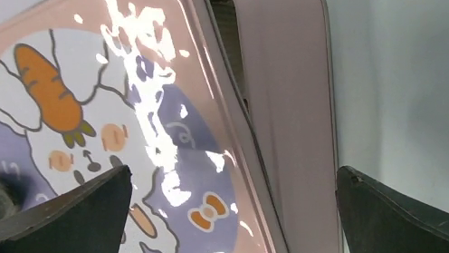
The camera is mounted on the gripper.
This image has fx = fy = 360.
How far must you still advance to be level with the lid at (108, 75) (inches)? approximately 1.5 in
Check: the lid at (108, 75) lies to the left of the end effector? yes
